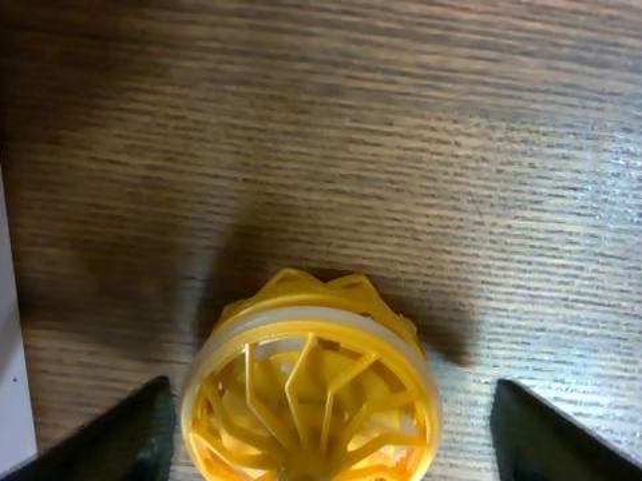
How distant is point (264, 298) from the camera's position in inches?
3.40

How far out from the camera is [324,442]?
3.10 inches

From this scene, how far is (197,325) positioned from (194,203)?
3.0 centimetres

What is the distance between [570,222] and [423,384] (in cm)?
5.0

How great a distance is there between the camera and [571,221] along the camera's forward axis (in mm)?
94

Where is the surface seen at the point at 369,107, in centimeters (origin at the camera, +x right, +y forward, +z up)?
(1.0, 8.8, 2.7)

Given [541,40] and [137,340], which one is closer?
[541,40]

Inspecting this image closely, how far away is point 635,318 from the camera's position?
0.100 metres

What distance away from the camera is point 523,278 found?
0.098m

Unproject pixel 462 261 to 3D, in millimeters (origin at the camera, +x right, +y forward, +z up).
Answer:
(32, 97, -5)

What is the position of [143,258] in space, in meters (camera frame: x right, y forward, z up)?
(-0.040, 0.100, -0.004)

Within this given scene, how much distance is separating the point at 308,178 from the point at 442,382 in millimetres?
61

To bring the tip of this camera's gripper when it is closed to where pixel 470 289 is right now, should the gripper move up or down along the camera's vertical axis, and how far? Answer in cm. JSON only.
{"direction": "up", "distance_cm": 2.3}

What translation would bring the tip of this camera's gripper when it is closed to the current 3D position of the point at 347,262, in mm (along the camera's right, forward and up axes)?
(3, 4, 29)

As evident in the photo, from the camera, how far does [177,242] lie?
0.098 metres

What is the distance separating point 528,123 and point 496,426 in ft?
0.209

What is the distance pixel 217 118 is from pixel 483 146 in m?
0.055

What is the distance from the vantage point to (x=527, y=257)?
96 millimetres

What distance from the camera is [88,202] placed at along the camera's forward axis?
0.315 ft

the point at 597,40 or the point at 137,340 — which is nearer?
the point at 597,40

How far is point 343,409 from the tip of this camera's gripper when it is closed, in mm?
15

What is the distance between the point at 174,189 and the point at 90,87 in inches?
1.00

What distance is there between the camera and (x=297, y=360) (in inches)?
3.15

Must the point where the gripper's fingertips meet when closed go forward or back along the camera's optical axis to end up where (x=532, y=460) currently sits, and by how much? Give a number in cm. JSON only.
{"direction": "back", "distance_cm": 2.1}
